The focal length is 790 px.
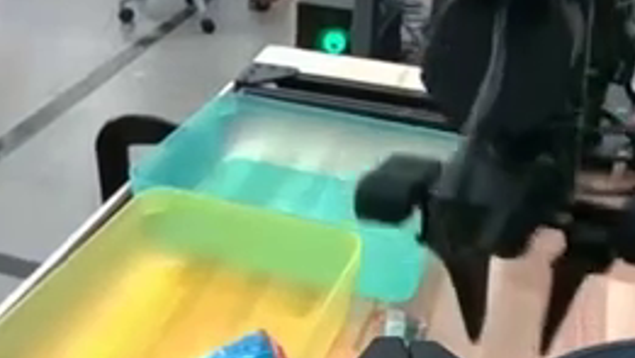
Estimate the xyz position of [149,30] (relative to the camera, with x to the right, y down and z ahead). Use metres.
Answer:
(-0.677, -0.594, 3.279)

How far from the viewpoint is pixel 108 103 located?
2.71 m

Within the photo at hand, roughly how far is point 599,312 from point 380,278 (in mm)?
177

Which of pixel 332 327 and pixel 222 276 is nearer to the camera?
pixel 332 327

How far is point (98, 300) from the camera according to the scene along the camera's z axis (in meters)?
0.60

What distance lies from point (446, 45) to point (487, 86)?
2.5 centimetres

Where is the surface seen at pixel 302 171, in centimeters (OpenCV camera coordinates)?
(-1.4, -0.6, 77.9)

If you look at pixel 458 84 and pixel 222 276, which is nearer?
pixel 458 84

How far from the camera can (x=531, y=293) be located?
2.088 feet

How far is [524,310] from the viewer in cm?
61.8

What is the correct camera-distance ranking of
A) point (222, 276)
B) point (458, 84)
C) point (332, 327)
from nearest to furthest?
1. point (458, 84)
2. point (332, 327)
3. point (222, 276)

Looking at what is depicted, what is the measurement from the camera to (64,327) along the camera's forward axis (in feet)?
1.87

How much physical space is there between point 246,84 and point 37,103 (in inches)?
78.60

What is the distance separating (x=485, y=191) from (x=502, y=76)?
0.184ft

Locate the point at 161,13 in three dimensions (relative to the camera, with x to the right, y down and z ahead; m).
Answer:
(-0.659, -0.697, 3.449)

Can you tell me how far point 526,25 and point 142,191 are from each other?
38.8 centimetres

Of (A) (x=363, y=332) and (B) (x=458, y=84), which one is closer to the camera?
(B) (x=458, y=84)

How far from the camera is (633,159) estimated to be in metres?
0.80

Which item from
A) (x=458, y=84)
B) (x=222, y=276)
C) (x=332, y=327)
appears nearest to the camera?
(x=458, y=84)

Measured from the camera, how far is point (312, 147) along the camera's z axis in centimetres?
80.1

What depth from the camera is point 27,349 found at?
1.767 feet

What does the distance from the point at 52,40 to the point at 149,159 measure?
270.5 centimetres

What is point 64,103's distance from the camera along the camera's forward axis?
2707mm
